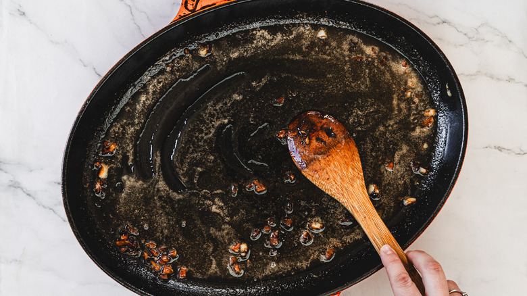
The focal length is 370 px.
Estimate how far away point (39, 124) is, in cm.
37.2
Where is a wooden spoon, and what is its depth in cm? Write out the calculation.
Position in the image: (340, 174)
Edges: (299, 115), (423, 293)
Apparent span = √((423 − 299)² + (293 − 115)²) = 217 px
Real span ≈ 20.5 cm
Distance from the camera = focal length × real span / apparent span = 370 × 20.5 / 217 = 35.0 cm
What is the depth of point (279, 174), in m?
0.359
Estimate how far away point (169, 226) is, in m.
0.358
